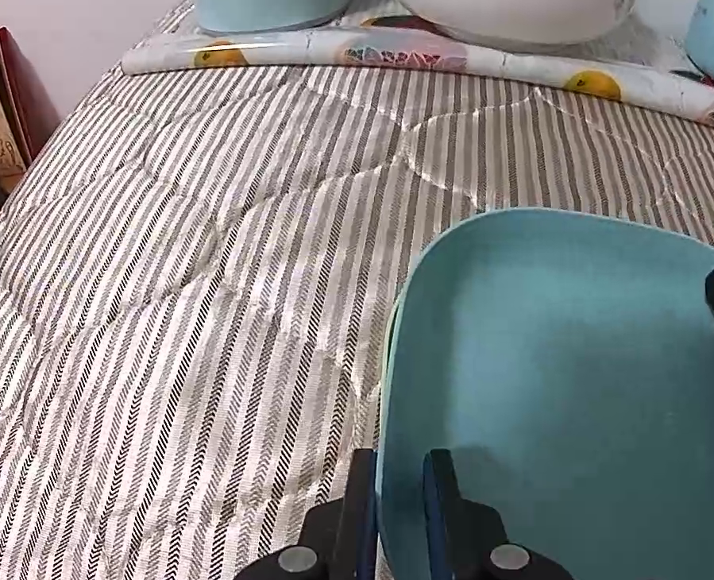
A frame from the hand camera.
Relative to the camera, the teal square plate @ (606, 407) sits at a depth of 13.7 centimetres.
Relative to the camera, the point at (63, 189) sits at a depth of 25.6 centimetres.
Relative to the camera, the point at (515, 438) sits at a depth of 13.5 centimetres.
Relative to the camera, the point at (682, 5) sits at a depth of 34.9 centimetres.
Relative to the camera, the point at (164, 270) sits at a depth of 21.3 centimetres.
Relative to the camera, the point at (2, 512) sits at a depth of 14.8 centimetres.
